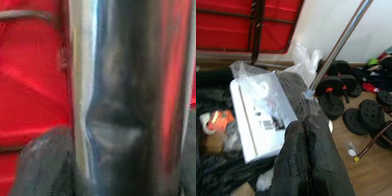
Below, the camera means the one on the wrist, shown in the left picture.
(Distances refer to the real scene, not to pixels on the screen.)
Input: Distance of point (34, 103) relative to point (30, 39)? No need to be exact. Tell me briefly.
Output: Straight line: 5 inches.
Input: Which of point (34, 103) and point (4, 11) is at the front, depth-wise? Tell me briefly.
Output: Should be point (4, 11).
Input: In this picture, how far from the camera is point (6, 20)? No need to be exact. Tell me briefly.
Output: Around 25 inches.
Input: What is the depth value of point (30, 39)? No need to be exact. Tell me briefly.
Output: About 28 inches from the camera.
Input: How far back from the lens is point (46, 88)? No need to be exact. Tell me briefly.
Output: Maybe 30 inches.
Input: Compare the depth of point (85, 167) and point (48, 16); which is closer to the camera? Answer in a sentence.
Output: Point (85, 167) is the nearer one.
